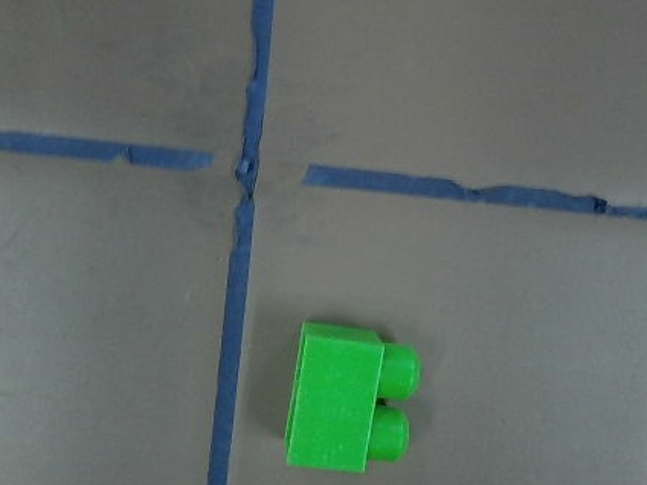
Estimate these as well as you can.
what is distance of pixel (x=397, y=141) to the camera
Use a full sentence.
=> The range from the camera to pixel (x=397, y=141) is 0.349m.
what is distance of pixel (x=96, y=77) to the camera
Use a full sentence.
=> The range from the camera to pixel (x=96, y=77) is 0.337m.
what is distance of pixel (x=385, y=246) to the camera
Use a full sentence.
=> The range from the camera to pixel (x=385, y=246) is 0.354m.
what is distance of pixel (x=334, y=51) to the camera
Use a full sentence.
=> The range from the camera to pixel (x=334, y=51) is 0.342m.
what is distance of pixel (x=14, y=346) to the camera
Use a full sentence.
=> The range from the camera to pixel (x=14, y=346) is 0.348m.
